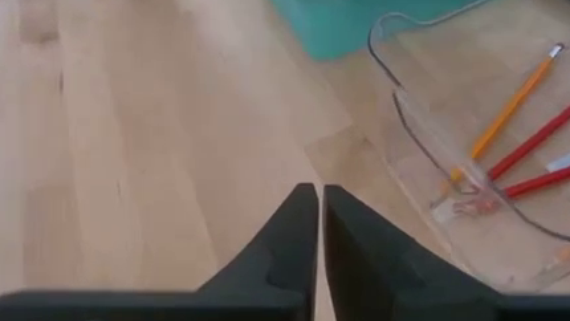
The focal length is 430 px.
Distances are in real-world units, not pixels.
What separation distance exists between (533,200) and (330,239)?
247mm

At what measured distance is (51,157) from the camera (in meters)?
0.38

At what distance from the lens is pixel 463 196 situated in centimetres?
29.8

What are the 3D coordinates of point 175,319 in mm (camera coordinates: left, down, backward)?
(9, 13, -35)

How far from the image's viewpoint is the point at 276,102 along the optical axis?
37.0 cm

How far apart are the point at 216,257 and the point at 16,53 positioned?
359 mm

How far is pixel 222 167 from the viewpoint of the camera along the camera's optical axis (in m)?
0.34

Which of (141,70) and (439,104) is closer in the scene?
(439,104)

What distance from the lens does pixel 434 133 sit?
0.33m

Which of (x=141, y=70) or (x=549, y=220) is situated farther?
(x=141, y=70)

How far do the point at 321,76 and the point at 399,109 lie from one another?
7.6 centimetres

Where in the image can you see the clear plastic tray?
(399, 102)

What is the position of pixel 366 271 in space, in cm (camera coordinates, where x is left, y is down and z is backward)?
(-1.3, 1.8, -7.2)

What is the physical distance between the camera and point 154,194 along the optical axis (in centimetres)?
33.7

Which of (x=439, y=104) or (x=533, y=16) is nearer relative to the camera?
(x=439, y=104)

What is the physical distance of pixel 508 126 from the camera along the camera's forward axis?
0.32m

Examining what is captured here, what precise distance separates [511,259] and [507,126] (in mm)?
105

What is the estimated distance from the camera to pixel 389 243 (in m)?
0.08
